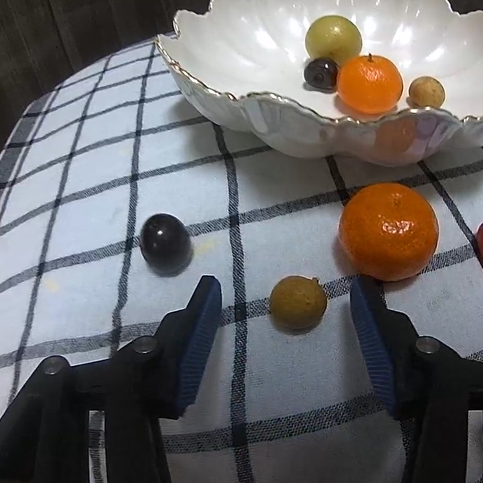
If you cut the photo in half but wanted to keep the part of the checked cloth near <77, 211>, which half would you keep, right or left?
left
The dark grape near <166, 245> would end up on which side, left or right, if the picture were turned through 180°?
right
With fake shallow focus locked on the nearest part of the scene, which of the dark round fruit near <321, 73> or the dark grape near <166, 245> would look crisper?
the dark grape
